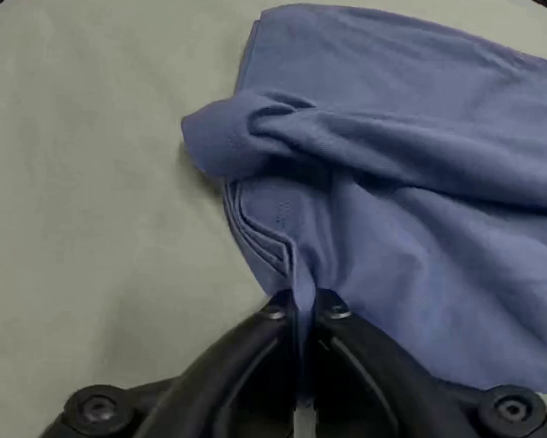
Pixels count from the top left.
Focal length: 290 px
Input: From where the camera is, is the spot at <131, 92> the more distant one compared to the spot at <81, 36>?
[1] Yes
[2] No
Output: [2]
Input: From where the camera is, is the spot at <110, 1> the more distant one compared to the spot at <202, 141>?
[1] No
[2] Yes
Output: [2]
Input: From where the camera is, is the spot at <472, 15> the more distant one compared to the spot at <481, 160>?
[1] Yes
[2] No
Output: [1]
